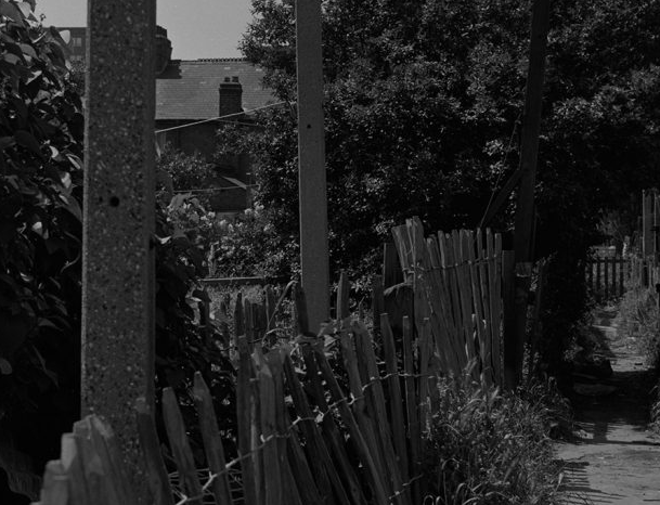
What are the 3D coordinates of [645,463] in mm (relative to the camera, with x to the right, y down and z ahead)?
(2365, 1579, 9044)

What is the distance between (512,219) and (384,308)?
349 inches

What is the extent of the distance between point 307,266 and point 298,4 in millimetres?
1807

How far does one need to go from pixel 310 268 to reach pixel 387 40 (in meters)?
9.09

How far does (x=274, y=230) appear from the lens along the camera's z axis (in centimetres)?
1738

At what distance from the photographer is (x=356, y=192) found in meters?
15.2

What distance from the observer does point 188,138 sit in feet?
164

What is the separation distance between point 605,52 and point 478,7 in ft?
6.12

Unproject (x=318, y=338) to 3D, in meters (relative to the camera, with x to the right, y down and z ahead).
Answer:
(-0.05, 0.33, 4.63)

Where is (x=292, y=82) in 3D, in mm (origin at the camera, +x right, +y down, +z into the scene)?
(-595, -2661, 18736)

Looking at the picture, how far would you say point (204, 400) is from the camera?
3.00 meters

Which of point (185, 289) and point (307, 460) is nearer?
point (307, 460)

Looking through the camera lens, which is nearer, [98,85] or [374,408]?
[98,85]

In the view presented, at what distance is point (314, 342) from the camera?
432cm

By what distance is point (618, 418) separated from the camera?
11584 mm

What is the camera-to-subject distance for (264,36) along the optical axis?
2014 centimetres

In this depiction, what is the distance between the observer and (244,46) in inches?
809

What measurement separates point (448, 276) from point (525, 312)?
2774 millimetres

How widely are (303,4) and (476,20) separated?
8658 mm

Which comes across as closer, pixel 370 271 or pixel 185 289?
pixel 185 289

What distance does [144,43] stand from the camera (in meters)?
3.22

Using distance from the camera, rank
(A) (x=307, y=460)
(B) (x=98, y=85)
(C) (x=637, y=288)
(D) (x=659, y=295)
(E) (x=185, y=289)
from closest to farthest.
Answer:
(B) (x=98, y=85)
(A) (x=307, y=460)
(E) (x=185, y=289)
(D) (x=659, y=295)
(C) (x=637, y=288)

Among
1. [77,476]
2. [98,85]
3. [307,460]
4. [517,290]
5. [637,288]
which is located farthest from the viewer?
[637,288]
